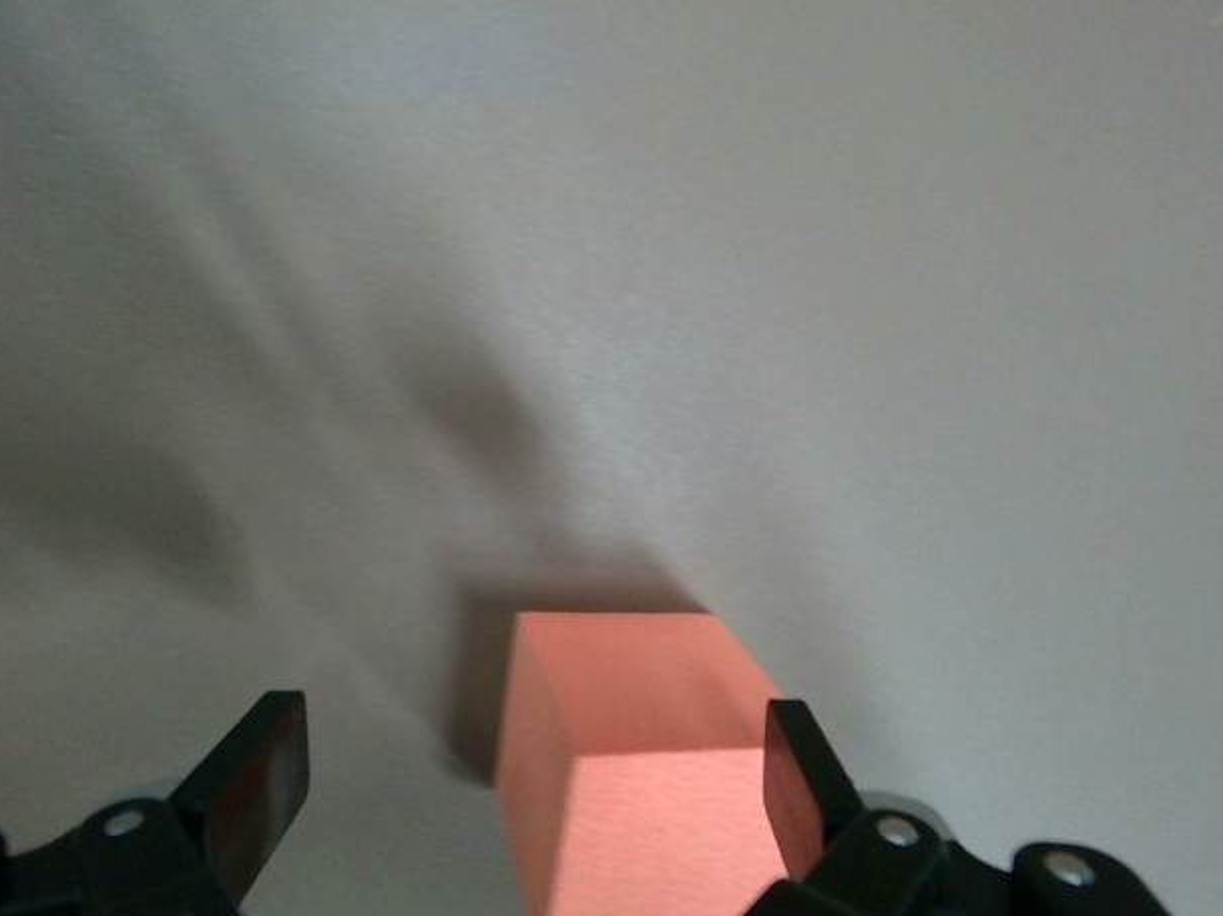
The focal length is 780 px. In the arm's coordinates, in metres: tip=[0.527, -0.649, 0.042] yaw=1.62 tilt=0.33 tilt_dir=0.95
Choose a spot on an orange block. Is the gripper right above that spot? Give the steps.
Orange block: at (631, 730)
Spot straight below the gripper: (499, 620)
Gap right in the image ≈ 0.020 m
Gap up in the image ≈ -0.002 m
Image right, in the arm's axes = (cos(yaw), sin(yaw)) = (cos(1.62), sin(1.62)) = (-0.049, 0.999)
Image up, in the arm's axes = (-sin(yaw), cos(yaw)) = (-0.999, -0.049)
Move = gap right × image right + gap up × image up = 0.020 × (-0.049, 0.999) + (-0.002) × (-0.999, -0.049) = (0.001, 0.020) m
New position = tip + move = (0.527, -0.649) + (0.001, 0.020) = (0.528, -0.629) m
Length of the move = √(0.001² + 0.020²) = 0.02002 m
Lined up (within 0.02 m)? 0.02002 ≥ 0.02, so no
